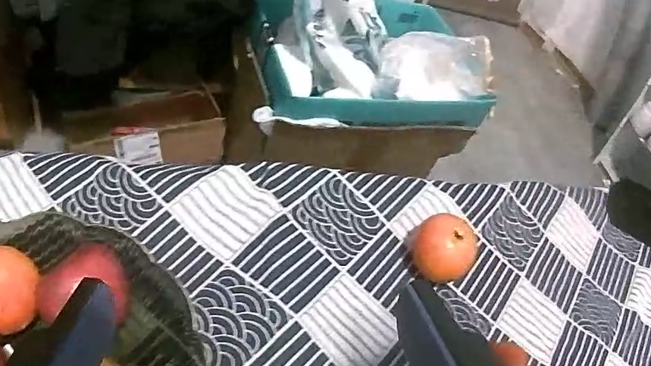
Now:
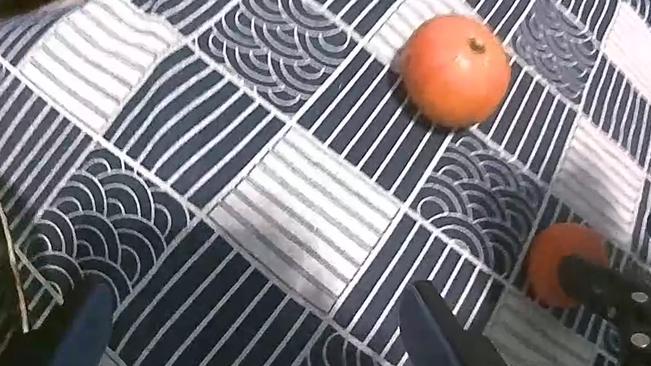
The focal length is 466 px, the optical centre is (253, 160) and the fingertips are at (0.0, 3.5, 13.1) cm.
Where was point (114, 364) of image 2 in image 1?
out of view
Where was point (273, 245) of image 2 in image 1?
[333, 340]
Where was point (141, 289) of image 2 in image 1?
[258, 356]
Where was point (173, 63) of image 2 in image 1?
[278, 224]
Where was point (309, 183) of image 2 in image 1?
[352, 307]
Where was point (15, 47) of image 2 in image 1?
[165, 189]
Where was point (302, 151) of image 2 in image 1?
[349, 289]
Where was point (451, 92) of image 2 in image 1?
[440, 262]
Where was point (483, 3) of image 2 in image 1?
[466, 202]
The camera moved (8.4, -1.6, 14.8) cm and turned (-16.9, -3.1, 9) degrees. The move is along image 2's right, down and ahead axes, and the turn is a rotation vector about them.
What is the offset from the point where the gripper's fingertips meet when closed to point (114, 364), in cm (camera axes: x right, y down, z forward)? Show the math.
Match in image 1: out of view, so can't triangulate
Depth by eye ≈ 17.6 cm
Right of the camera ≈ -5.8 cm
Down from the camera ≈ 8.6 cm
Offset = (right, down, depth) - fingertips = (-5.8, 8.6, 17.6) - (0.0, 3.5, 13.1) = (-5.8, 5.1, 4.5) cm
Between the fingers? no
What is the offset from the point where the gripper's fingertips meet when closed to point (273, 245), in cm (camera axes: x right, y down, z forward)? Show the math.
Match in image 1: (333, 340)
Lens distortion: too large to triangulate
Depth by eye ≈ 20.8 cm
Right of the camera = (x - centre x) × depth / focal length = (273 - 253) × 20.8 / 466 = 0.9 cm
Down from the camera = (y - centre y) × depth / focal length = (245 - 160) × 20.8 / 466 = 3.8 cm
Offset = (right, down, depth) - fingertips = (0.9, 3.8, 20.8) - (0.0, 3.5, 13.1) = (0.9, 0.3, 7.7) cm
Between the fingers? no
